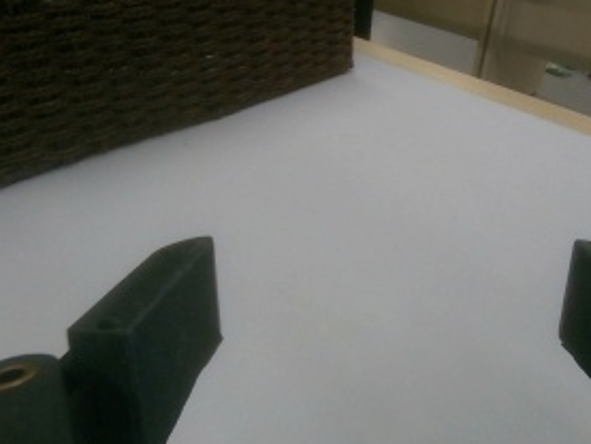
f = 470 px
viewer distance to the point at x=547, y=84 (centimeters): 215.8
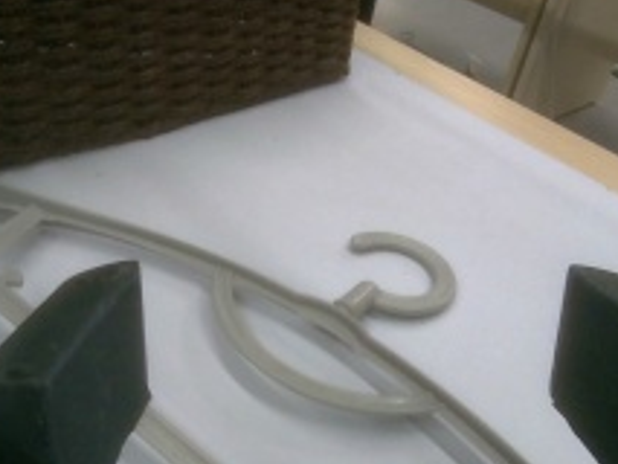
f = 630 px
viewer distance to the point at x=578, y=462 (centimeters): 25.3
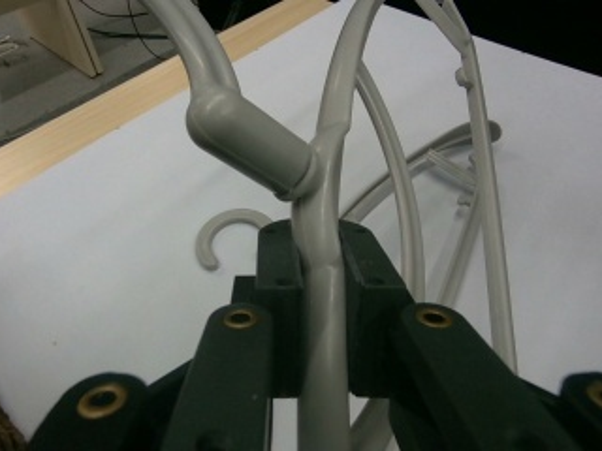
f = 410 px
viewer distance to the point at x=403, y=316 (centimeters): 7.3
